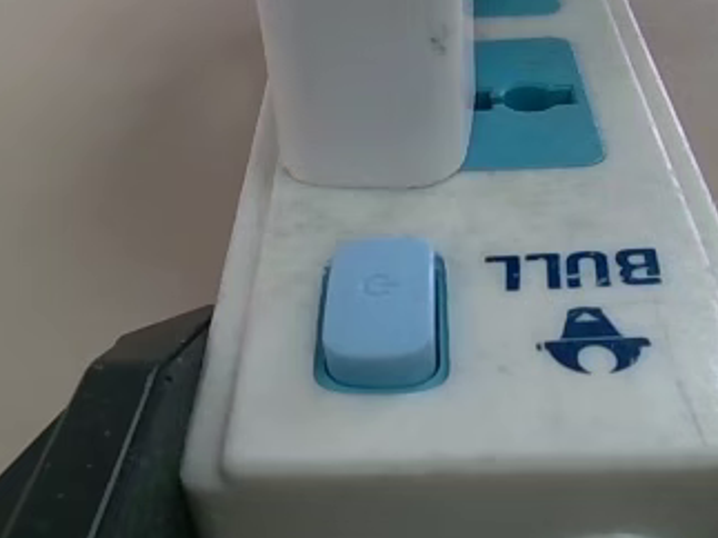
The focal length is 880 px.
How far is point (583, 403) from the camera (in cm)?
8.3
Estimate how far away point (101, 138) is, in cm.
18.7
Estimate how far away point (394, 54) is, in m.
0.100
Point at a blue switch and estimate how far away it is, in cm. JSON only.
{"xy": [379, 321], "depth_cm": 8.8}
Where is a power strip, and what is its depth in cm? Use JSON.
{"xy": [501, 359], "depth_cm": 8.8}
